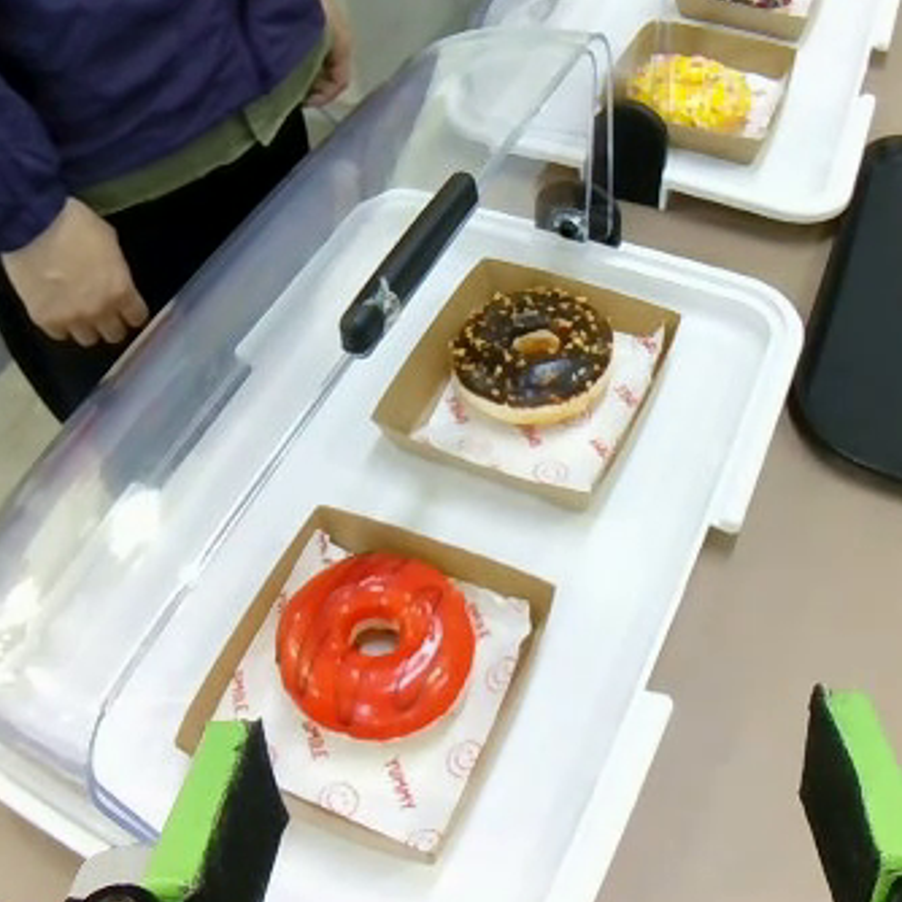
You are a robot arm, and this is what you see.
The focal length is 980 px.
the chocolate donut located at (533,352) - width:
0.090m
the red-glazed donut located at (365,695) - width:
0.089m
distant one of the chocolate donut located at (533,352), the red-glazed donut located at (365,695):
the chocolate donut
